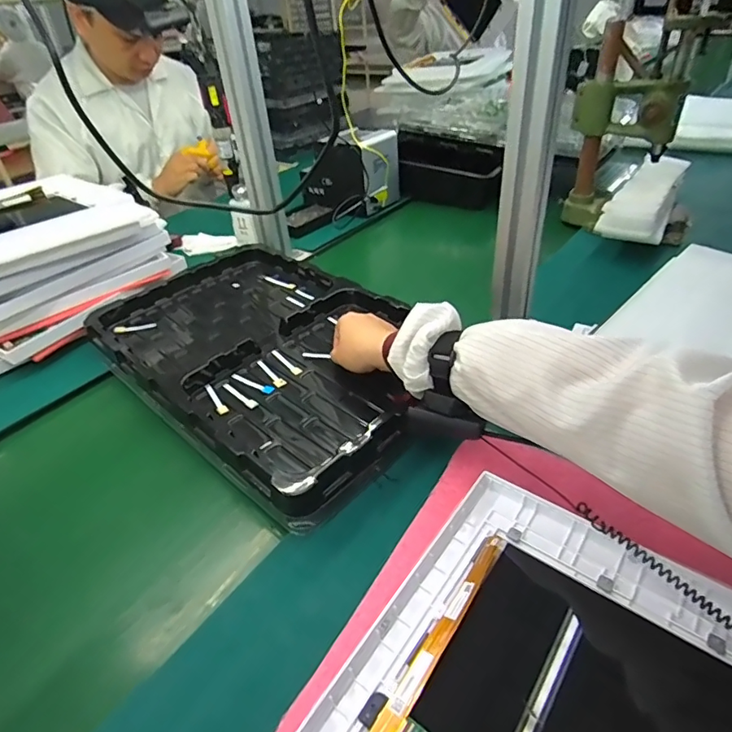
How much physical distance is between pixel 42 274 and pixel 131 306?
11.7cm

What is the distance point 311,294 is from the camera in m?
0.731

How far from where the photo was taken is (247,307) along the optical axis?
2.339 feet

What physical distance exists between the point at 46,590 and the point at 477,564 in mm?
402

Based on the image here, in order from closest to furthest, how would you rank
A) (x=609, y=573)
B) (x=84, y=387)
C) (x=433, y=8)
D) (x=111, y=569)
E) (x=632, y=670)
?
(x=609, y=573) < (x=632, y=670) < (x=111, y=569) < (x=84, y=387) < (x=433, y=8)

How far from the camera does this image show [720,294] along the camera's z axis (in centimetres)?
70.8

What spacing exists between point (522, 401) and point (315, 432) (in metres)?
0.224

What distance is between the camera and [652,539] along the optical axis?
1.256 feet

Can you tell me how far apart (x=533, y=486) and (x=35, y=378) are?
62.5 cm

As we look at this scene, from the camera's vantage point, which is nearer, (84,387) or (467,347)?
(467,347)

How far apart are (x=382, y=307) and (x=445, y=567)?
37.9 centimetres

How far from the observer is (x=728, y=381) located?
29.1 centimetres

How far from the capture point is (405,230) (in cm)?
102.5

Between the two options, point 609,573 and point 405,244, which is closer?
point 609,573

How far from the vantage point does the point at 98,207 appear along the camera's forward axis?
732mm

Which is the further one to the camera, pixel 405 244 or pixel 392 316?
pixel 405 244

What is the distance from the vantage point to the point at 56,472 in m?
0.562

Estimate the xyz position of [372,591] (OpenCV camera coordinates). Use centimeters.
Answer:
(0.5, 17.3, 37.9)

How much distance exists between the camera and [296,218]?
1.028 metres

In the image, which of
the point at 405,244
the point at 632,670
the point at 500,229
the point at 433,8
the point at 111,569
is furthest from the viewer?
the point at 433,8

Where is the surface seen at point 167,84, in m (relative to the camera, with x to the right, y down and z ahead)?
(-0.494, -0.703, 1.233)

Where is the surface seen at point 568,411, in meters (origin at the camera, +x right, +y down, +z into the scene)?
(0.142, 0.032, 0.347)

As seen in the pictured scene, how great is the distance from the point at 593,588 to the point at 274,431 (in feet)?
1.048
